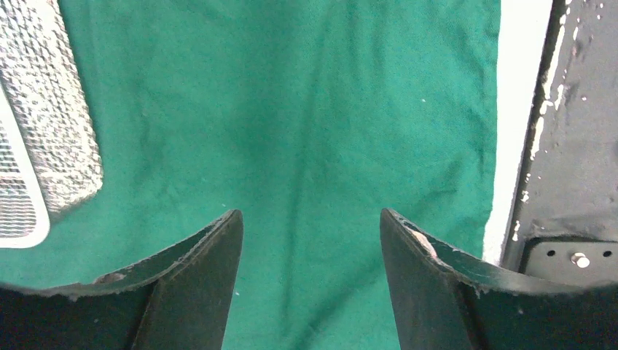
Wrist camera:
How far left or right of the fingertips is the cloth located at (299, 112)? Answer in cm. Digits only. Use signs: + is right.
-0.8

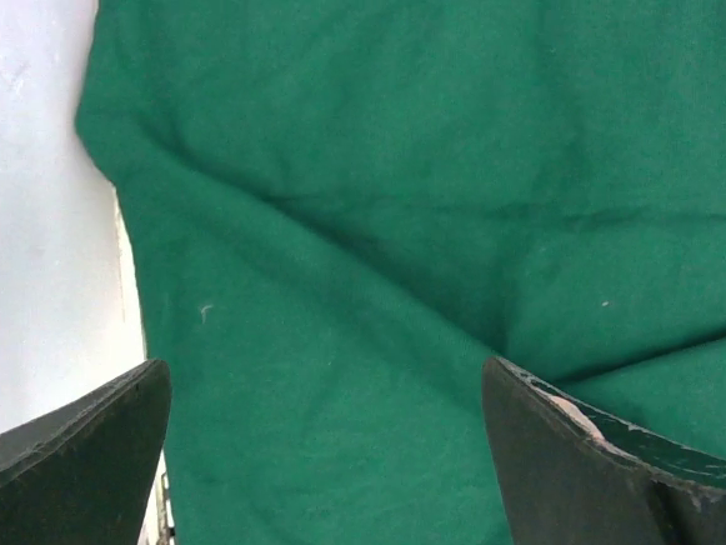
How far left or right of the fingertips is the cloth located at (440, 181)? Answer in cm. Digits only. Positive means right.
6.7

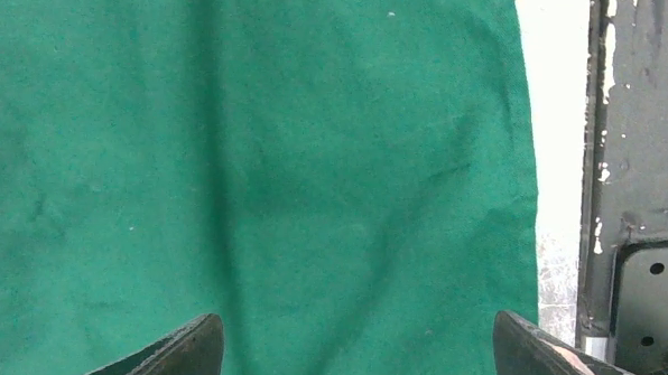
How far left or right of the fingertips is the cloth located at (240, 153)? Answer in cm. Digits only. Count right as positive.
-5.5

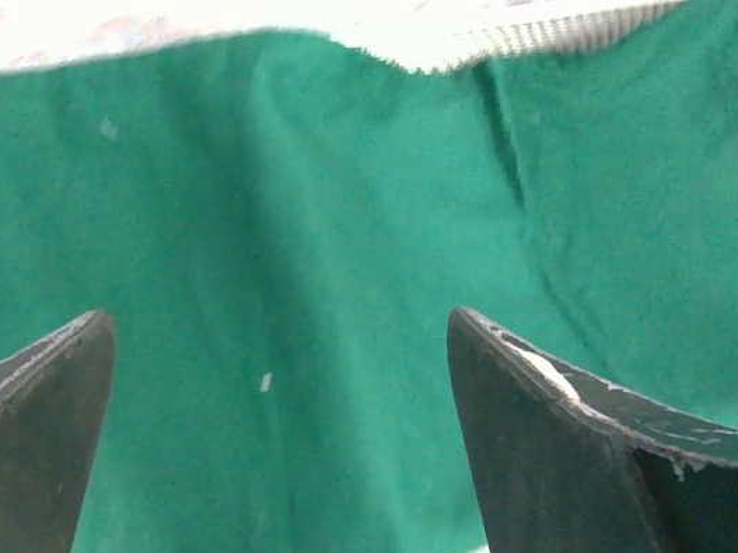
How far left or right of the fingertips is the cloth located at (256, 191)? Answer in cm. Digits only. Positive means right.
-1.0

